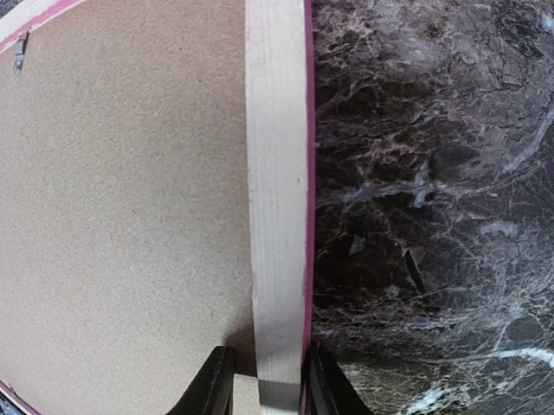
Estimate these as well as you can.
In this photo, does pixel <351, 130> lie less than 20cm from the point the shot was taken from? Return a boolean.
true
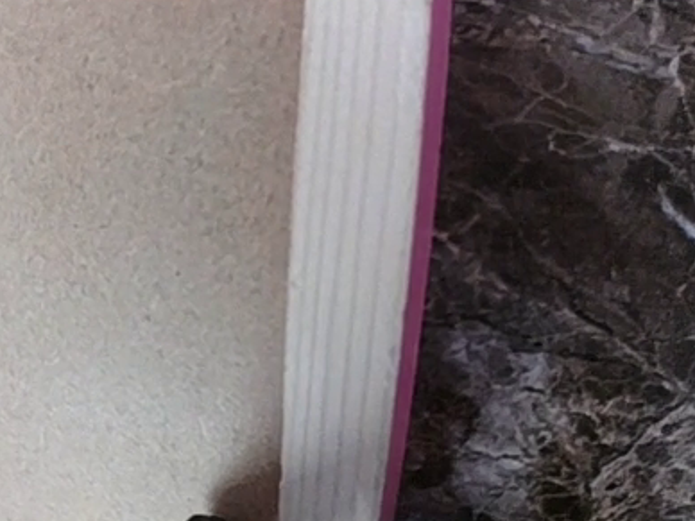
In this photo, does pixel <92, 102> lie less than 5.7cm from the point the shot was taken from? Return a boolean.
false
